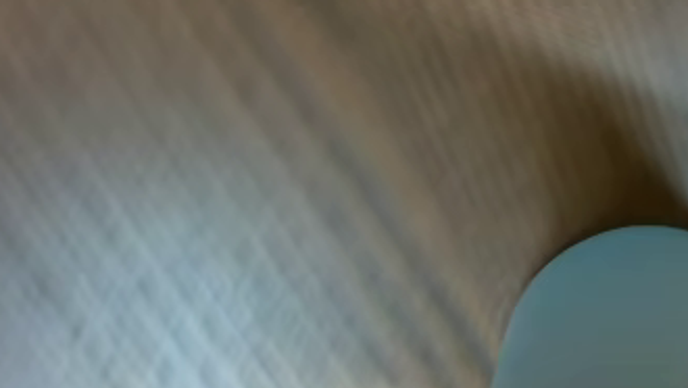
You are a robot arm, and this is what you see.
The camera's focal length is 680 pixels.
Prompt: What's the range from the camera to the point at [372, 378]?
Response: ~15.0 cm

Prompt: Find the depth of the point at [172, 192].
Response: ~14.9 cm

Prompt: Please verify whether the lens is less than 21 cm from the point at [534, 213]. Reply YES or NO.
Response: YES

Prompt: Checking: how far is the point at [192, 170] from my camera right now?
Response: ~14.7 cm

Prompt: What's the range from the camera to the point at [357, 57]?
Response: ~13.6 cm

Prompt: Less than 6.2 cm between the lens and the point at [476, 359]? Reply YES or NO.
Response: NO

